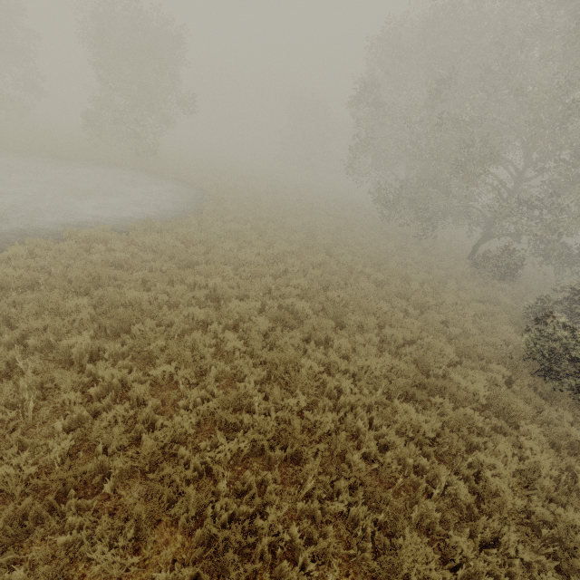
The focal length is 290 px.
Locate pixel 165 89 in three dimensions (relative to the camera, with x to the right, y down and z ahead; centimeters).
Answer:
(-1070, -1724, 2491)

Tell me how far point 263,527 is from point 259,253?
35.0ft

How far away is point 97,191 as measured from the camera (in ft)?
55.4

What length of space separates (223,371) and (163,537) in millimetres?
2989

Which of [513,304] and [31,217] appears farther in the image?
[513,304]

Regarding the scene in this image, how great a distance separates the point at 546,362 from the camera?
8.34 metres

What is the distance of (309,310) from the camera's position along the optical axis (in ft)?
32.2

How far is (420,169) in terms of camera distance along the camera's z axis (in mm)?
22062

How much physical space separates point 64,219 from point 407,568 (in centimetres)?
1535

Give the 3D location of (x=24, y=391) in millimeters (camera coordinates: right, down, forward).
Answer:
(-4495, 1714, 4918)

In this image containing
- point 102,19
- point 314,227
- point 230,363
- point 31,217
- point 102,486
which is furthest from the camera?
point 102,19

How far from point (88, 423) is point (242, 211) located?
15.6 metres

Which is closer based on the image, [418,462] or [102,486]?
[102,486]

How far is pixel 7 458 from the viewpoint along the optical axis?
397 cm

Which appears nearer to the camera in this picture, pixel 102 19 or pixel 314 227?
pixel 314 227

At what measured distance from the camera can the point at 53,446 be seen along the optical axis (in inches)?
166

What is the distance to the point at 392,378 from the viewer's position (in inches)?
290

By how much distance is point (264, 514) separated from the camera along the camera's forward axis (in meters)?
4.32

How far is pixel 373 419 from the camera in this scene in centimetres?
626

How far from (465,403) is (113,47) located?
102 ft

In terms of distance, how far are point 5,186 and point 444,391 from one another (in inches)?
812

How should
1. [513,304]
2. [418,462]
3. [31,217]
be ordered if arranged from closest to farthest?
[418,462], [31,217], [513,304]

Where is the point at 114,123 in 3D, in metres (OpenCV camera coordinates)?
(-14.81, -14.05, 24.50)
